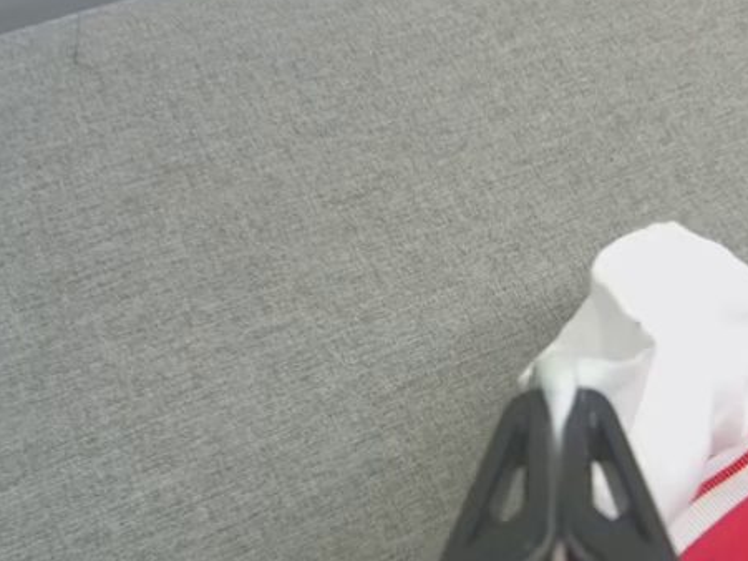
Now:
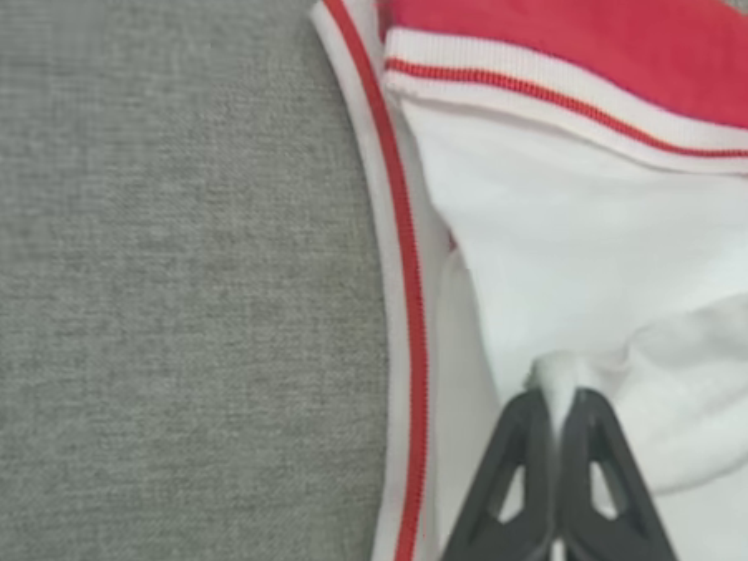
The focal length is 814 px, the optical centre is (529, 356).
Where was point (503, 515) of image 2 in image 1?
on the gripper
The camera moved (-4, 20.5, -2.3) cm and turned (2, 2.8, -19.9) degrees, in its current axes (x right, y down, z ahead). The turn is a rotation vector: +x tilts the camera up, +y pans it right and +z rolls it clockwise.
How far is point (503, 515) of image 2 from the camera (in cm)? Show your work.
Same point in image 1: it moves with the camera, so can't triangulate
Depth by eye ≈ 9.0 cm
